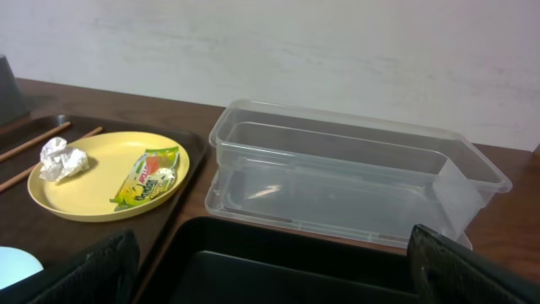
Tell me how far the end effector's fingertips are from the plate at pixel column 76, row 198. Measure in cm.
32.3
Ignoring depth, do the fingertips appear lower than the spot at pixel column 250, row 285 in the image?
no
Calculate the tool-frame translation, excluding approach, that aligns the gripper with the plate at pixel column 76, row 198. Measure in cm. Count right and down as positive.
(-22.9, 11.4)
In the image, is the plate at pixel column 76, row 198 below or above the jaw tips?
above
